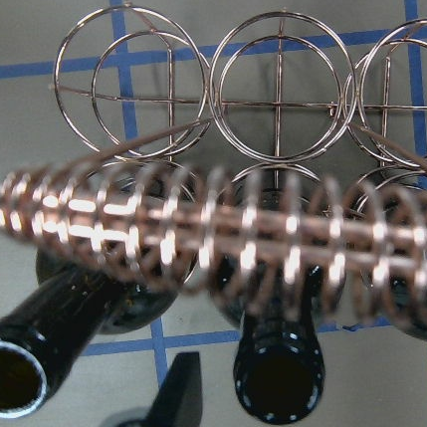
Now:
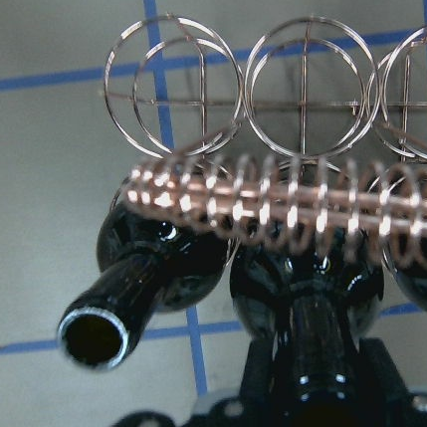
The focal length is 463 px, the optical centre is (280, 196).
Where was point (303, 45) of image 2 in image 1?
[277, 42]
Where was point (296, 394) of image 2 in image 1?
moved
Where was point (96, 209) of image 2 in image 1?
hidden
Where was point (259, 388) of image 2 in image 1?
on the gripper
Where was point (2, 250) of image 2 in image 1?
out of view
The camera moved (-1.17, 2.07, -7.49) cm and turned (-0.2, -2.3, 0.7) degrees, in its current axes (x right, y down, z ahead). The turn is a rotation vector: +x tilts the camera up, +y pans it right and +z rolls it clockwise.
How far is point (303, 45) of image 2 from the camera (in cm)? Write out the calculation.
In image 1: (277, 42)
Lens distortion: small
Corrected for the turn = (277, 42) rotated by (0.2, 2.3, -0.7) degrees = (294, 40)
Parallax in x = 294 − 303 = -9 px, too small to triangulate
Depth ≈ 45.2 cm
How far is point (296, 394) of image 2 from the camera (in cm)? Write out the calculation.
In image 1: it moved, so can't triangulate
Depth ≈ 12.2 cm
